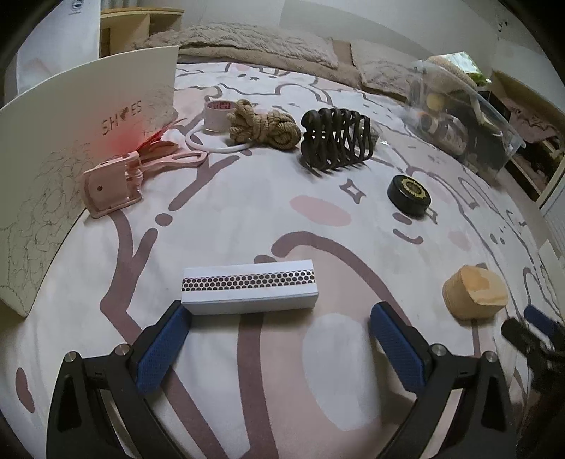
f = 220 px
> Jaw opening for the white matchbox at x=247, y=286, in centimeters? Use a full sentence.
The span of the white matchbox at x=247, y=286 from edge to edge is 2.4 centimeters.
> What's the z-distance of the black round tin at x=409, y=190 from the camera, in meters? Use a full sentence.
In camera coordinates, the black round tin at x=409, y=190 has a depth of 0.187 meters.
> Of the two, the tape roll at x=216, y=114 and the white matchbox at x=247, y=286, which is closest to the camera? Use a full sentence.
When the tape roll at x=216, y=114 and the white matchbox at x=247, y=286 are compared by distance to the camera, the closer is the white matchbox.
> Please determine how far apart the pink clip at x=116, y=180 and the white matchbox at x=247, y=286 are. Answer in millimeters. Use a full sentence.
The straight-line distance between the pink clip at x=116, y=180 and the white matchbox at x=247, y=286 is 131 millimeters.
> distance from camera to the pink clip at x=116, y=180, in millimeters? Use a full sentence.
In camera coordinates, the pink clip at x=116, y=180 has a depth of 125 millimeters.
